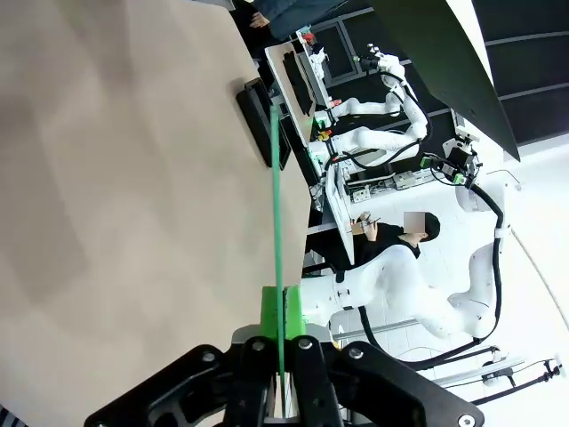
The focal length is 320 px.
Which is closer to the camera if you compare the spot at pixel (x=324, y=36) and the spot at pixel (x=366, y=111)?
the spot at pixel (x=366, y=111)
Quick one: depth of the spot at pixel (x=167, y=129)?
35 centimeters
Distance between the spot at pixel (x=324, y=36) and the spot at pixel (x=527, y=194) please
340 centimeters
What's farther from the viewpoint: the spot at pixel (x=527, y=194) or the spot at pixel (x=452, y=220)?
the spot at pixel (x=452, y=220)
